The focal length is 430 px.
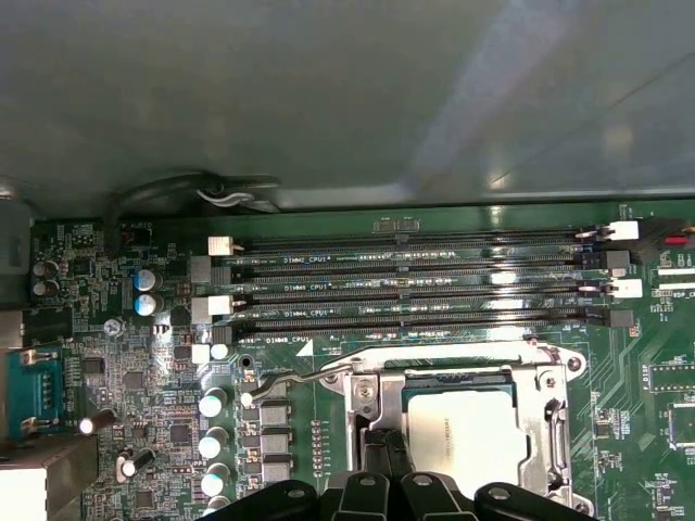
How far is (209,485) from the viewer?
0.153 m

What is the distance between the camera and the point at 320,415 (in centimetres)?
16.2

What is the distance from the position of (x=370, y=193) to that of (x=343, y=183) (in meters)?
0.015

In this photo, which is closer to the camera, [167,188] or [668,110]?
[668,110]

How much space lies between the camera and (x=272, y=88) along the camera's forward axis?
0.243 ft

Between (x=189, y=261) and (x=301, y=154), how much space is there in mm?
76

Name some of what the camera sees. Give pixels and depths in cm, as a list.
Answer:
- locking lever (292, 378): 16.1 cm
- cpu cover (551, 417): 15.8 cm

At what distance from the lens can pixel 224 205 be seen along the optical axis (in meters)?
0.147

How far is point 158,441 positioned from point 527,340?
146 millimetres

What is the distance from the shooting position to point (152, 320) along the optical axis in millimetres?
163

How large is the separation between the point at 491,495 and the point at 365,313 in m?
0.076

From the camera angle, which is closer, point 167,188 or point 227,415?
point 167,188

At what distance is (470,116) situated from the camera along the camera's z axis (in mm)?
86

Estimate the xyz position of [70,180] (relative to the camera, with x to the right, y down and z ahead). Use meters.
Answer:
(-0.077, -0.023, 0.117)

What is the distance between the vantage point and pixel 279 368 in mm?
163

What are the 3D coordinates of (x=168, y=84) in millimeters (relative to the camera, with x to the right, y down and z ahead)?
(-30, -30, 71)

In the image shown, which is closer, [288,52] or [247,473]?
[288,52]

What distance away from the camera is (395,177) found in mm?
135
